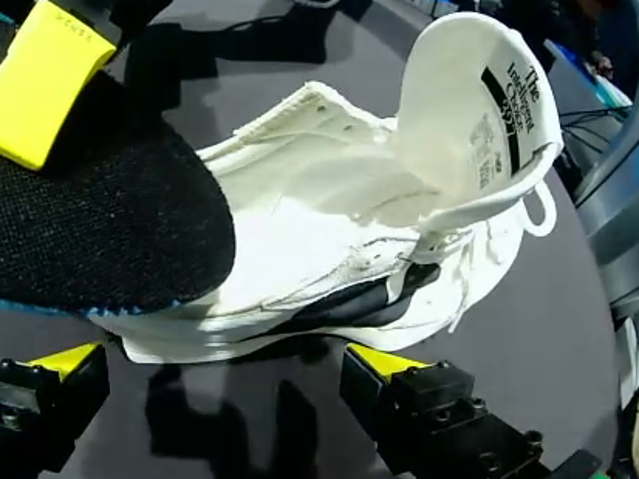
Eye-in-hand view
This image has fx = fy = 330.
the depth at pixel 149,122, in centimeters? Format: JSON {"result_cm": 9.2}
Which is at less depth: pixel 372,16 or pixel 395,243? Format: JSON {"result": "pixel 395,243"}
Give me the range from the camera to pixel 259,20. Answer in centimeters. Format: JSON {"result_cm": 35.5}
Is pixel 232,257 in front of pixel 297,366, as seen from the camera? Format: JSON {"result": true}
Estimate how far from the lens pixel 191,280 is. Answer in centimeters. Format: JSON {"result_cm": 8.2}
